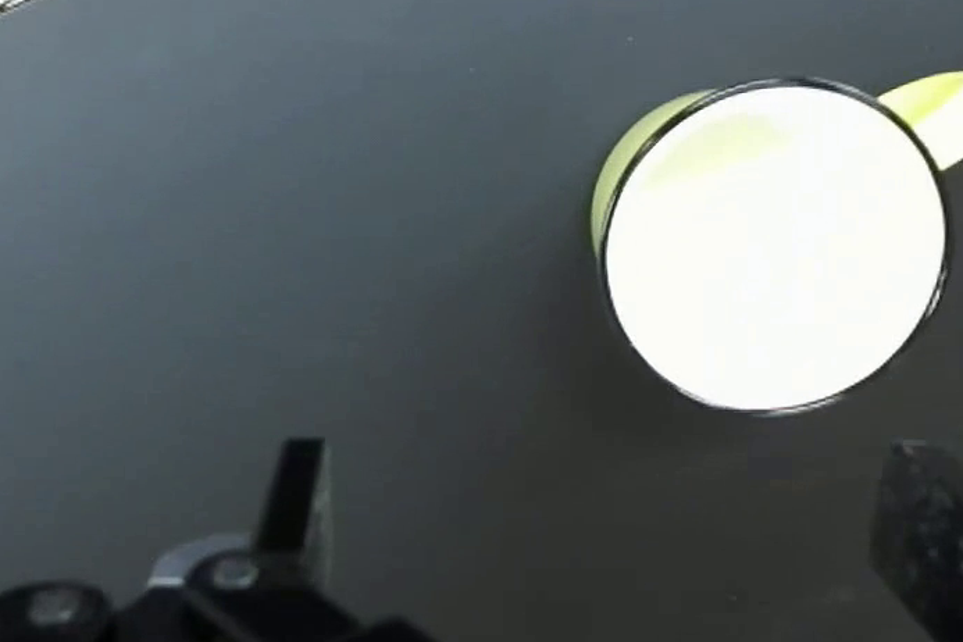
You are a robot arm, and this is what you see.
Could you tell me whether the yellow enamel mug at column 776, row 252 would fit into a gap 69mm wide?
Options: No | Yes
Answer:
No
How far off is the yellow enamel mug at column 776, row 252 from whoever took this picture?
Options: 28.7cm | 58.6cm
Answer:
28.7cm
